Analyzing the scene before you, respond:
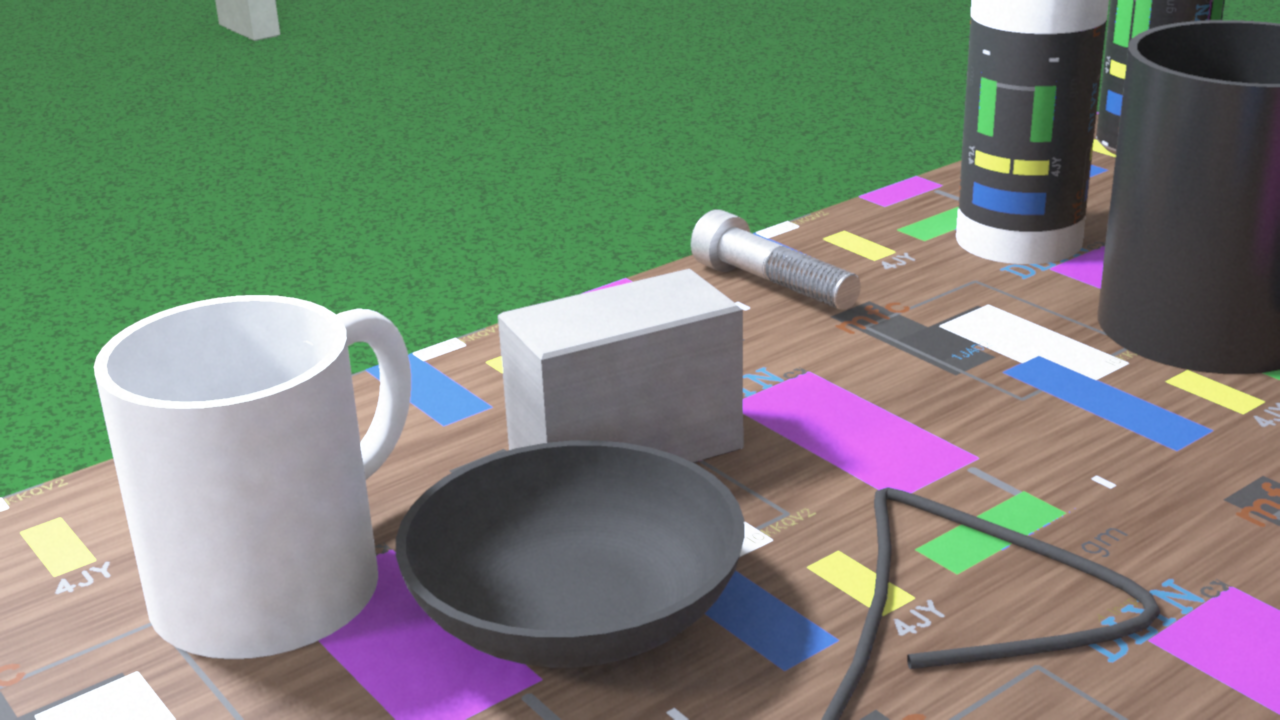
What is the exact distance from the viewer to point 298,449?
1.389 feet

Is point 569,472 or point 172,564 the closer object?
point 172,564

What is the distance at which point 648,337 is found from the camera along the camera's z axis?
500mm

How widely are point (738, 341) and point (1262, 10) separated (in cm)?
318.5

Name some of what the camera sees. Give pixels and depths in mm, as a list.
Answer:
- mug (250, 468): 417 mm
- bowl (571, 551): 480 mm

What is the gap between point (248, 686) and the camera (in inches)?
17.05

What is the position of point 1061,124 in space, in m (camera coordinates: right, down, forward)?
(0.174, -0.097, 0.640)

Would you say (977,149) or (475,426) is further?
(977,149)

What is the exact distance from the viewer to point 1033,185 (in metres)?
0.651

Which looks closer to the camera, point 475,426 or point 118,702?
point 118,702

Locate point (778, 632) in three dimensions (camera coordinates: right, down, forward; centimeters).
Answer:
(4.0, 7.9, 44.7)

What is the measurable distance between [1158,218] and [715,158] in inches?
82.03

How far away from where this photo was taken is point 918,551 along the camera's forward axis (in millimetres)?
480

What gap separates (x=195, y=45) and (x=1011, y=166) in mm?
2993

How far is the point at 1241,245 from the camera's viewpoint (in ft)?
1.808

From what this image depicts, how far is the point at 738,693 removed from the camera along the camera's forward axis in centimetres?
42.3

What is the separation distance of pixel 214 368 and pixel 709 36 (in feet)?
9.556

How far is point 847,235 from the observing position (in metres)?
0.703
